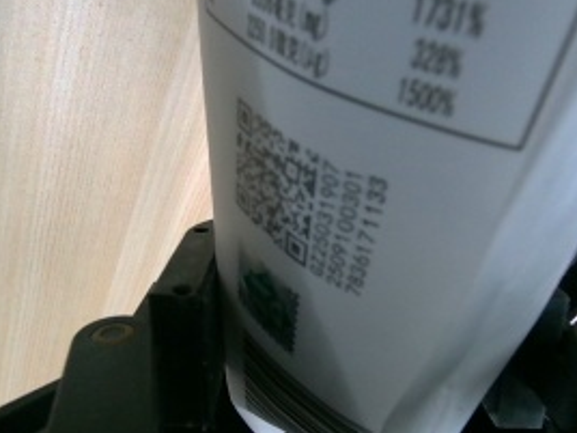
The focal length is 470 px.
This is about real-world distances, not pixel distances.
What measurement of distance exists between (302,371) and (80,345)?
1.30 inches

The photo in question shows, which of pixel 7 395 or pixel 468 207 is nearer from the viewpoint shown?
pixel 468 207

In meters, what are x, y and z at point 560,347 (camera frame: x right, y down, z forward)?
(0.042, 0.020, 0.071)

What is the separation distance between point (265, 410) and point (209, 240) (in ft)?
0.110

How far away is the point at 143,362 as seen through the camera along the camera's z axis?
62 mm

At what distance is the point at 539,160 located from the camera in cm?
4.6

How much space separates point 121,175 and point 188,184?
0.144ft

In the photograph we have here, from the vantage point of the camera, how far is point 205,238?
0.309 ft

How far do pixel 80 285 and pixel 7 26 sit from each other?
0.148 m

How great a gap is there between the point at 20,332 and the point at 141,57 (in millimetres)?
168

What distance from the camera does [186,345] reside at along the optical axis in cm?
7.7

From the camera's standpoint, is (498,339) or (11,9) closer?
(498,339)

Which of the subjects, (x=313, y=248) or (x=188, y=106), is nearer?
(x=313, y=248)

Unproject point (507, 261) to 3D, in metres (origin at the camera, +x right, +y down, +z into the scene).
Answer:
(0.025, 0.005, 0.053)

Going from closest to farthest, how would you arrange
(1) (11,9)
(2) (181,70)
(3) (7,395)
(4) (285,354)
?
(4) (285,354), (1) (11,9), (2) (181,70), (3) (7,395)

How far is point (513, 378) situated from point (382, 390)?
2.6 centimetres

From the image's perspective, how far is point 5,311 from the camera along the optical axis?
240 mm

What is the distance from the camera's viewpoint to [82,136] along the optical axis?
0.679 feet

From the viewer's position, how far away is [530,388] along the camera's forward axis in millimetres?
76

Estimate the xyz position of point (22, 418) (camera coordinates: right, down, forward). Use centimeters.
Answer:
(-3.9, 2.9, 6.7)

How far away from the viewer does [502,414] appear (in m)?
0.080

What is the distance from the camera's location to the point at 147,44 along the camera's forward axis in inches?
7.88

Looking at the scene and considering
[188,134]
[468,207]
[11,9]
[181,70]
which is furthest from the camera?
[188,134]
